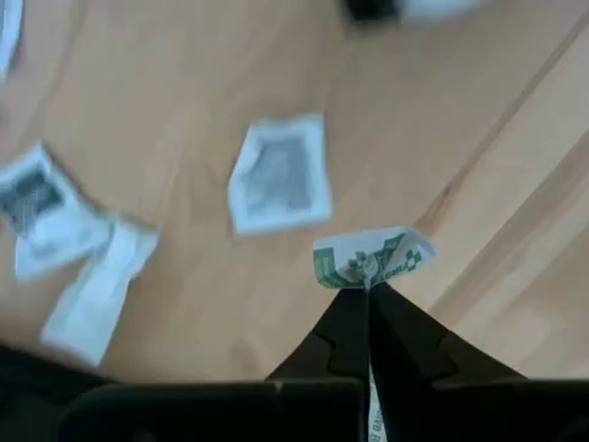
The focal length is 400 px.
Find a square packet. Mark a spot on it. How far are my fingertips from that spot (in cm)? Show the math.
Where the fingertips would meet: pixel (362, 294), depth ≈ 11.0 cm
Square packet: pixel (61, 231), depth ≈ 19.1 cm
Forward = object depth - fingertip depth = 19.1 - 11.0 = 8.1 cm
Right of the fingertips ≈ -13.8 cm
Down from the fingertips ≈ -1.6 cm
Distance = sqrt(forward^2 + right^2 + down^2) = sqrt(8.1^2 + (-13.8)^2 + (-1.6)^2) = 16.1 cm
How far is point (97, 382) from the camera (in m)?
0.24
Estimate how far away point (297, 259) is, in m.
0.23
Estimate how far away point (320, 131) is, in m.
0.20
